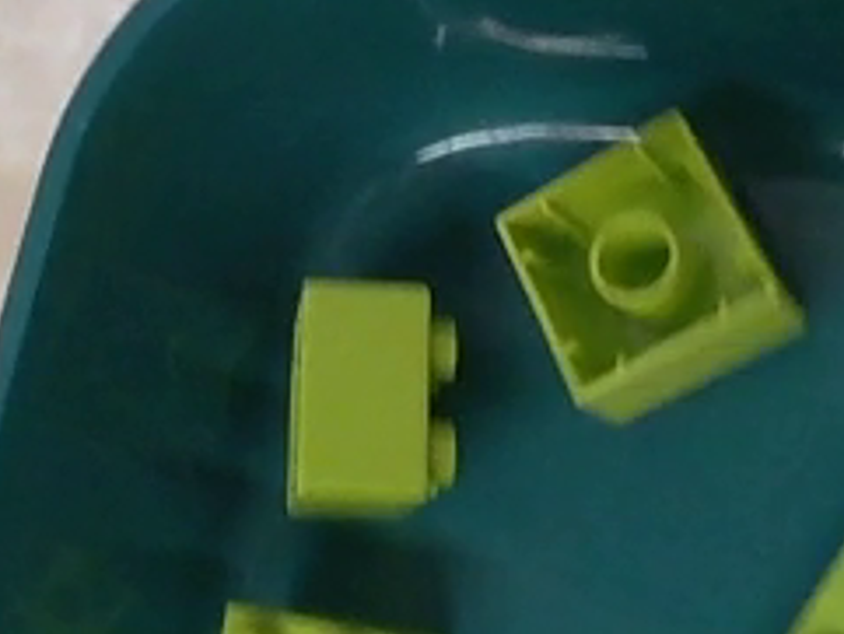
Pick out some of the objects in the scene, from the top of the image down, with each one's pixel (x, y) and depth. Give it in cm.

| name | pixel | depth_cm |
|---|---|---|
| green toy brick | [646, 278] | 20.1 |
| green toy brick | [365, 436] | 20.2 |

